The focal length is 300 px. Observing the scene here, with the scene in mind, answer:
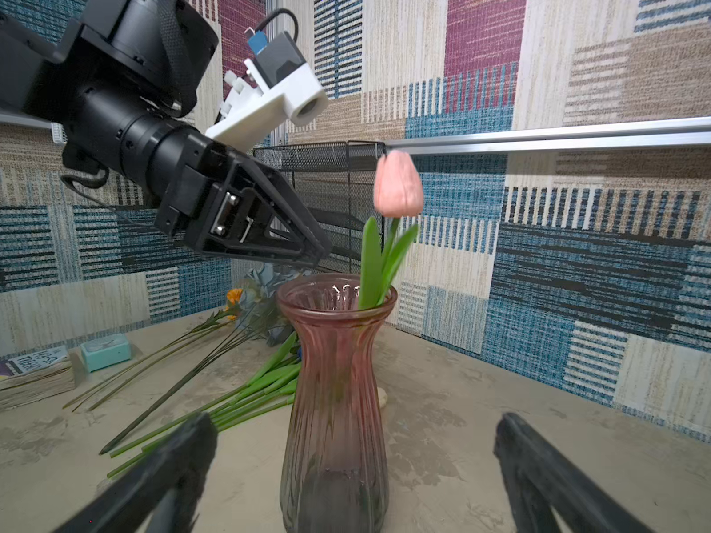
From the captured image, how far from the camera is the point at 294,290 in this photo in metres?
0.251

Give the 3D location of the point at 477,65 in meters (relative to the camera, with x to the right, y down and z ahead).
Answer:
(0.220, -0.340, 0.538)

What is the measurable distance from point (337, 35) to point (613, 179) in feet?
2.107

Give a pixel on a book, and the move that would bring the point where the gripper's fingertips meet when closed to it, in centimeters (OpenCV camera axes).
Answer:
(2, 369), offset (-53.6, 9.6, 36.1)

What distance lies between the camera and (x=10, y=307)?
55.0cm

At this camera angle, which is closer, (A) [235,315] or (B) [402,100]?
(B) [402,100]

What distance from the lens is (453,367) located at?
0.558 m

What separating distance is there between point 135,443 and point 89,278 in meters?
0.431

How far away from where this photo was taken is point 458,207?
61.3cm

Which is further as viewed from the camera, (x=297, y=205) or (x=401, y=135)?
(x=401, y=135)

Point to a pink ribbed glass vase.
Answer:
(334,392)

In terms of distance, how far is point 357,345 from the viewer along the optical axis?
22.3 centimetres

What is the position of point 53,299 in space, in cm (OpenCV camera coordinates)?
(-59.7, 6.0, 59.1)

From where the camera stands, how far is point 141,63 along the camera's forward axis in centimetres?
20.9

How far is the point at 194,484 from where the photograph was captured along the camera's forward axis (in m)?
0.086

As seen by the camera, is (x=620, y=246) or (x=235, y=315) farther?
(x=235, y=315)

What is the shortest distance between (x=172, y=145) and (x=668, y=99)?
600 millimetres

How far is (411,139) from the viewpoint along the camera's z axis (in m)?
0.598

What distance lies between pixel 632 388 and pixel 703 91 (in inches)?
15.95
